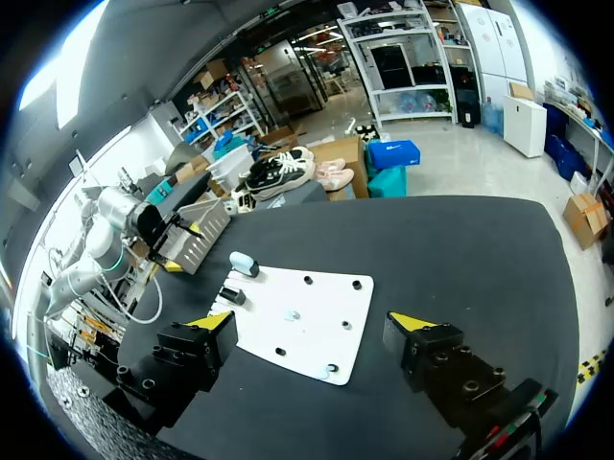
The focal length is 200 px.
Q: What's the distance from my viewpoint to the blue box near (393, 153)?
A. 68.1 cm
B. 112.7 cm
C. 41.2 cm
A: B
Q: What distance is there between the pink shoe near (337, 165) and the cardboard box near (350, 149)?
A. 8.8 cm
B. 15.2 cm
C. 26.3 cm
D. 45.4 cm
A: C
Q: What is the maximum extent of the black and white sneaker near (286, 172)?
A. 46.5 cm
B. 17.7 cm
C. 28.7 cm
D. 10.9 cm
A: C
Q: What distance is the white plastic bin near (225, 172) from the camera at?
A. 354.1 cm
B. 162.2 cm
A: B
